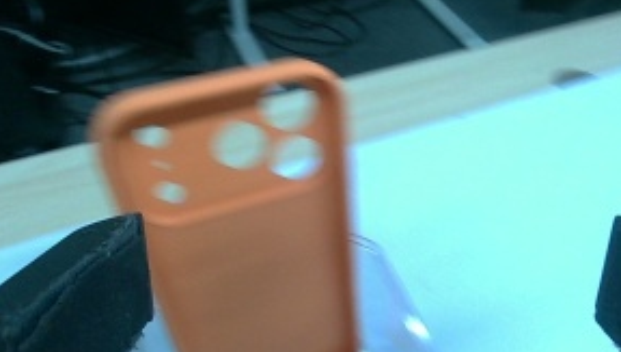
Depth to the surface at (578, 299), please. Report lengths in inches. 9.9 inches.
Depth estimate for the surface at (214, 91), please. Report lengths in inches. 5.2 inches.
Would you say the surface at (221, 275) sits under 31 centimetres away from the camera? Yes.
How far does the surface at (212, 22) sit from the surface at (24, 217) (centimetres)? 152.9 centimetres.
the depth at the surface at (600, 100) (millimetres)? 366 millimetres.
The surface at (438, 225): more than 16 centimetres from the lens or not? Yes.
